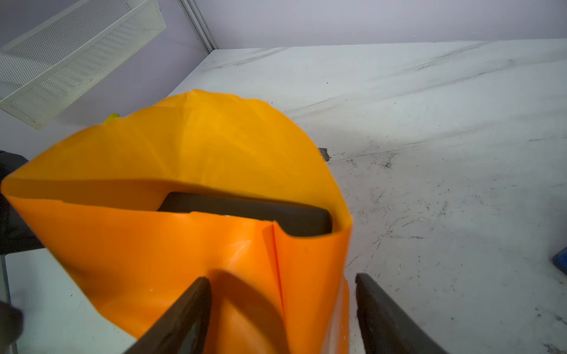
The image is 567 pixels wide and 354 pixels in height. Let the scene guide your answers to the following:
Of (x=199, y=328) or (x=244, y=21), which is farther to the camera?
(x=244, y=21)

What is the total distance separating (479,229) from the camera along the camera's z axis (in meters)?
0.190

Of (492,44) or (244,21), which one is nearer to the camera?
(492,44)

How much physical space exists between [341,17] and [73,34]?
56.2 centimetres

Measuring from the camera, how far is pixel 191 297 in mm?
78

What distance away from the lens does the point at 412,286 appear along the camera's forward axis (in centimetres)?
18.3

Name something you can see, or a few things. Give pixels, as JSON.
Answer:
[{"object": "gift box", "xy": [245, 211]}, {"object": "paper", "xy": [184, 147]}]

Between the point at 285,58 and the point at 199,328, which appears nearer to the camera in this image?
the point at 199,328

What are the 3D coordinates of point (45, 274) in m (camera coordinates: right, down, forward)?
(-0.410, 0.169, 0.348)

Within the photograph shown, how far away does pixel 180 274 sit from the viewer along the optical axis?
9.7cm

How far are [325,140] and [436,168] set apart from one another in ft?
0.461

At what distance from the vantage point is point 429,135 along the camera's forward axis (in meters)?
0.257

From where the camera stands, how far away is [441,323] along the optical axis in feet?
0.542

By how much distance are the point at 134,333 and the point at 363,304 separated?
121mm

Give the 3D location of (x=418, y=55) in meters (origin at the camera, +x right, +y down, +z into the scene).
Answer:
(0.239, -0.187, 0.342)

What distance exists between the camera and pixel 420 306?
175 millimetres

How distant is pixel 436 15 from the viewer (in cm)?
33.7

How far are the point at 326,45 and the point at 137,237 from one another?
49.8cm
